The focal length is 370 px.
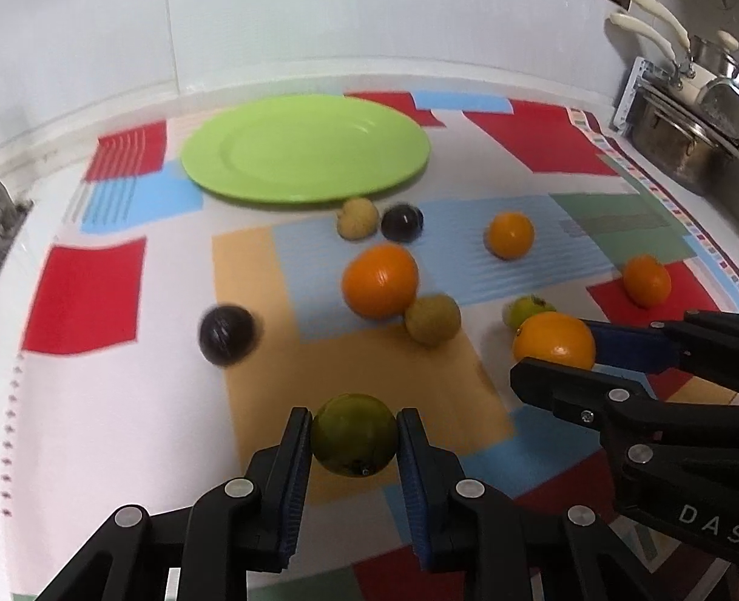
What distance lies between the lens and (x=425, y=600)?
11.0cm

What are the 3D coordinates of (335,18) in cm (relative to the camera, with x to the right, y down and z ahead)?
(-3.3, -31.9, 33.1)

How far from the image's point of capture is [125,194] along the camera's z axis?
264 millimetres

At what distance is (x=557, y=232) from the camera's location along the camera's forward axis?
27.5 cm

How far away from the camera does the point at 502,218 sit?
9.06 inches

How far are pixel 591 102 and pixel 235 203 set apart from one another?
0.603 m

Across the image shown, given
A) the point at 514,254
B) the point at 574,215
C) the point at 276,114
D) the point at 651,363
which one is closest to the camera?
the point at 651,363

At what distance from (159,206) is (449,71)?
15.25 inches

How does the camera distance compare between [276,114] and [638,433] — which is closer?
[638,433]

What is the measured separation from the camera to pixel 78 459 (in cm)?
12.6

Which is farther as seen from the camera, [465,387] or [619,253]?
[619,253]

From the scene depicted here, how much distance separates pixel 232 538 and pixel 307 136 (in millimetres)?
337

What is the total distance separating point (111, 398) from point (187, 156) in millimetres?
210

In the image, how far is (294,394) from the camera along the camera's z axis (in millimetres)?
166

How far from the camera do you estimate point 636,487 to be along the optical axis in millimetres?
63

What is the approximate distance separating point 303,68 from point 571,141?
36.4cm

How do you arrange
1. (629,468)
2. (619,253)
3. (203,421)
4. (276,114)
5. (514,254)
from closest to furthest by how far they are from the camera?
(629,468), (203,421), (514,254), (619,253), (276,114)

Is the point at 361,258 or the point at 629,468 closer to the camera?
the point at 629,468

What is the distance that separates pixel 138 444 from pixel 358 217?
17.6cm

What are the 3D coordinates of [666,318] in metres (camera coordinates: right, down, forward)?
(0.235, 0.010, 0.225)

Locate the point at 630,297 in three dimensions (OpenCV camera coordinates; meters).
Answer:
(0.199, -0.005, 0.234)

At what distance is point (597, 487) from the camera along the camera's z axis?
0.143 m

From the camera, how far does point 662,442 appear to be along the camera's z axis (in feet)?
0.244
